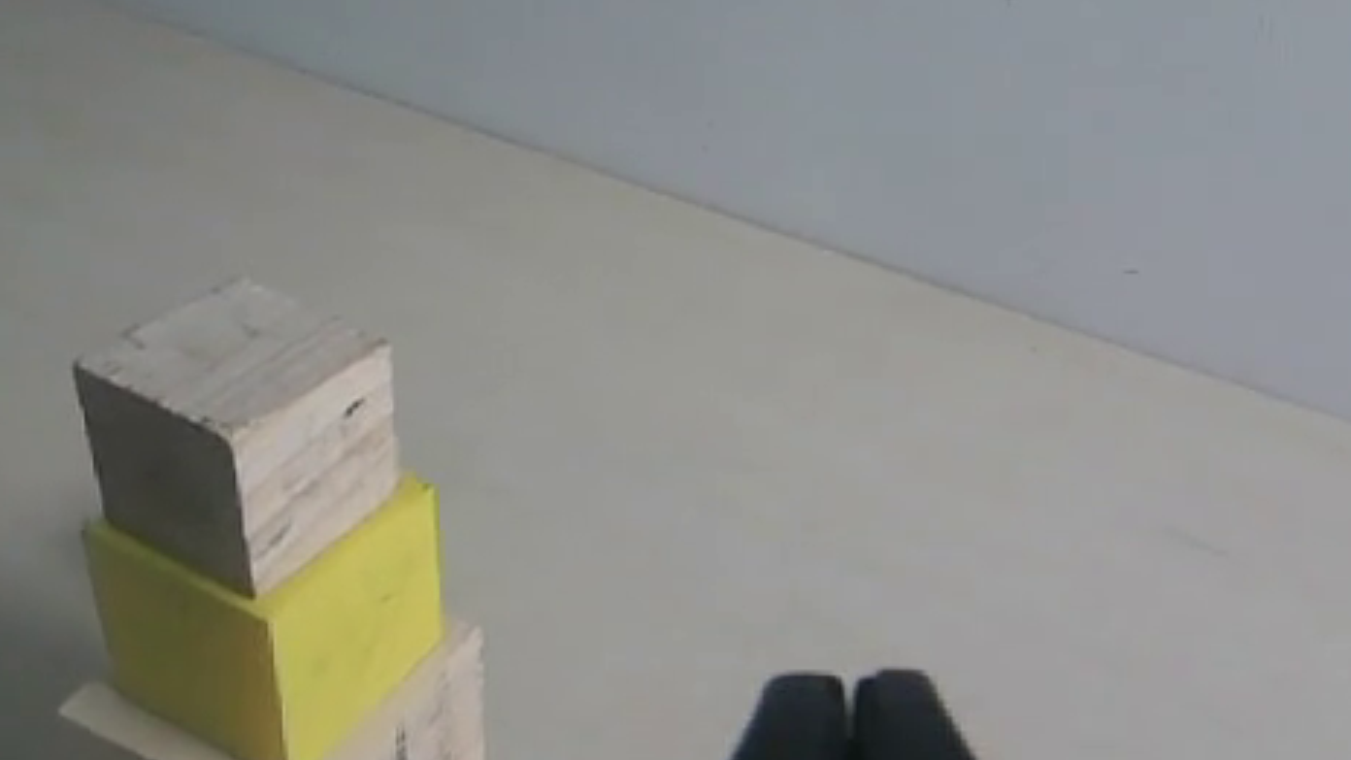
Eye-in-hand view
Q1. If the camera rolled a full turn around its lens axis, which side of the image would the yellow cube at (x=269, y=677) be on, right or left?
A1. left

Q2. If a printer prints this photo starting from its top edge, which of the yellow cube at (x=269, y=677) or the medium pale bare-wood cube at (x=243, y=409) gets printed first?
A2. the medium pale bare-wood cube

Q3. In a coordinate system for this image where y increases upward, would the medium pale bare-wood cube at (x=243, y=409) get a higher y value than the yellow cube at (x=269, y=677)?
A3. yes

